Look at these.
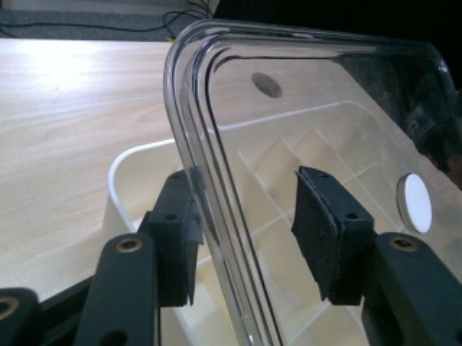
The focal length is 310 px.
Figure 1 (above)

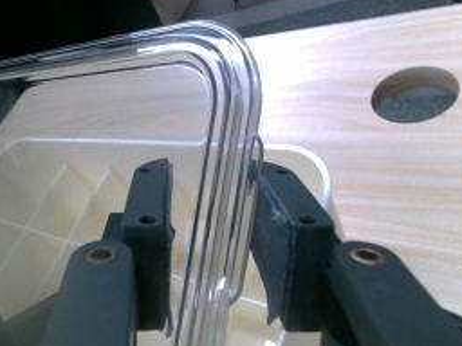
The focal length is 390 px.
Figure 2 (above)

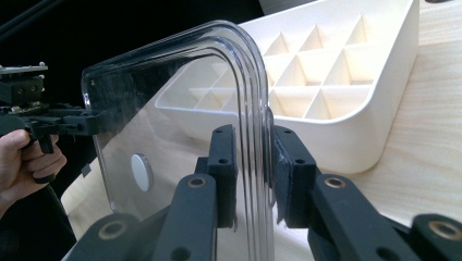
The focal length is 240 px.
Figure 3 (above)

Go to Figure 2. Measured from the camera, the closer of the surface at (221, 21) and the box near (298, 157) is the box near (298, 157).
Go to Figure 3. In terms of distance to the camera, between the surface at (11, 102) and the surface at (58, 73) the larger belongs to the surface at (58, 73).
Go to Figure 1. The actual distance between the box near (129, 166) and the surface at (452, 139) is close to twenty-eight centimetres.
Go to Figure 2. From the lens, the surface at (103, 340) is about five centimetres away.
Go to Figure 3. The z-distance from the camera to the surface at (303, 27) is thirty-three centimetres.
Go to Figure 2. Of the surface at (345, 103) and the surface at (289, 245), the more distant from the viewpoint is the surface at (345, 103).
